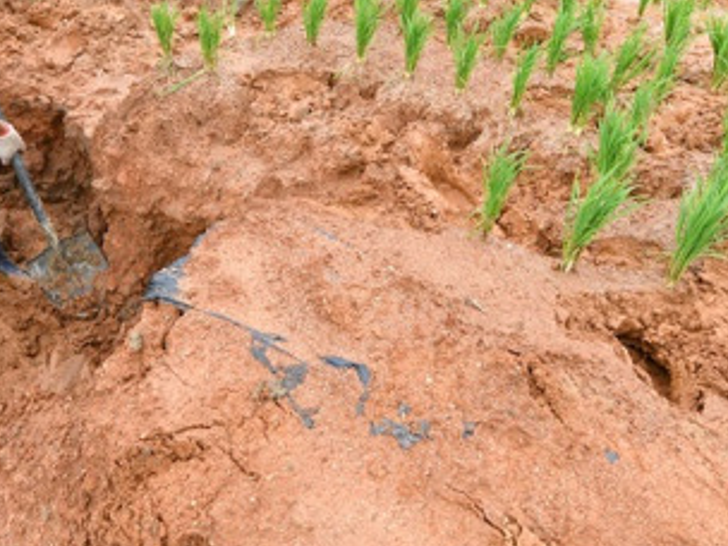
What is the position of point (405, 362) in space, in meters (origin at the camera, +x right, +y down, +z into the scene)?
(0.10, 0.21, 1.66)

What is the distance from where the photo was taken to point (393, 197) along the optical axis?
7.46 ft

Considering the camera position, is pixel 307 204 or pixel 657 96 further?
pixel 657 96

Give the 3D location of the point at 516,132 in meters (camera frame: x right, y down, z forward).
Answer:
(0.59, -0.56, 2.54)

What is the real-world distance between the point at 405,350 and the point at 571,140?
4.09ft

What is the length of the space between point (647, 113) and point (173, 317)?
1749 mm

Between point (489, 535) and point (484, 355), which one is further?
point (484, 355)

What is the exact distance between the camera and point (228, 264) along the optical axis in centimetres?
193

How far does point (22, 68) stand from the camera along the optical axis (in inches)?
112

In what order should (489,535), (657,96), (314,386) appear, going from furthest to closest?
(657,96) > (314,386) > (489,535)

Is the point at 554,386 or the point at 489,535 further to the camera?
the point at 554,386

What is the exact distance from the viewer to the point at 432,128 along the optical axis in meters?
2.61

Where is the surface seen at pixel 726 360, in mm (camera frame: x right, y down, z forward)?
(913, 208, 1761)

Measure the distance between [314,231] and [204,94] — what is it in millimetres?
1005

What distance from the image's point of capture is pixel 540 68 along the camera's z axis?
2.87 meters

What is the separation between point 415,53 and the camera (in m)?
2.70

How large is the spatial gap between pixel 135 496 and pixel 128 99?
1.79 m

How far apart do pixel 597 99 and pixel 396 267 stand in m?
1.18

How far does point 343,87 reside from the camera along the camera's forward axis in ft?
9.16

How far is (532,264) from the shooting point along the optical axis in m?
2.03

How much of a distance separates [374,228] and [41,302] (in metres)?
1.48

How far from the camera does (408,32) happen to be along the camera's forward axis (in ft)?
8.77

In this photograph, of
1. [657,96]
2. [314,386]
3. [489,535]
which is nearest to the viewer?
[489,535]
